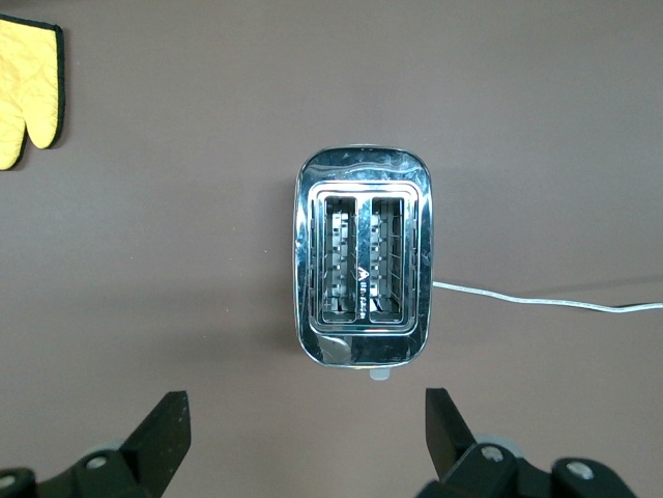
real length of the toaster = 25 cm
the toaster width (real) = 15 cm
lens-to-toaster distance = 44 cm
